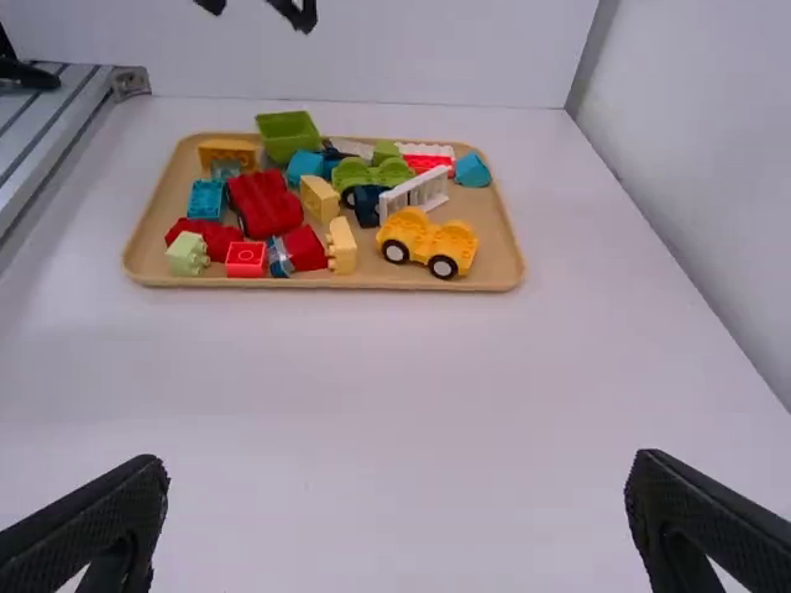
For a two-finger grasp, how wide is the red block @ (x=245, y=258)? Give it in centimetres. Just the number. 3.3
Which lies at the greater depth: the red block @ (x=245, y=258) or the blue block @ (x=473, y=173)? blue block
